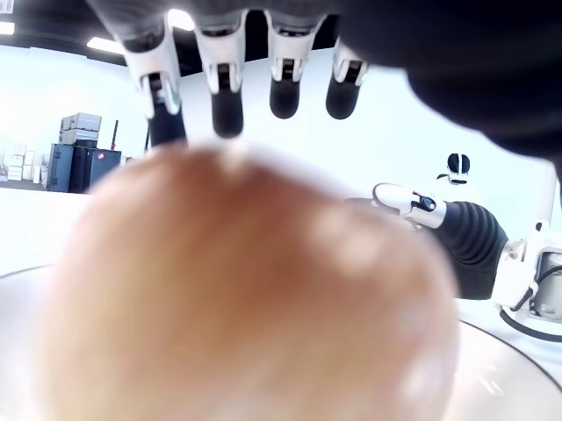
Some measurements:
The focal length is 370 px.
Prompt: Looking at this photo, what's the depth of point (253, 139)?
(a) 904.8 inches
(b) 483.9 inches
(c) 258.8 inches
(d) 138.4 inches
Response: (d) 138.4 inches

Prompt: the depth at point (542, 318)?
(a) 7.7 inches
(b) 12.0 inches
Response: (a) 7.7 inches

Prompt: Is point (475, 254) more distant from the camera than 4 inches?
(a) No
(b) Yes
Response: (b) Yes

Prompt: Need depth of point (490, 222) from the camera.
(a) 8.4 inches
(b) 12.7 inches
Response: (a) 8.4 inches

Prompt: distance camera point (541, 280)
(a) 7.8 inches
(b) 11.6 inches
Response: (a) 7.8 inches

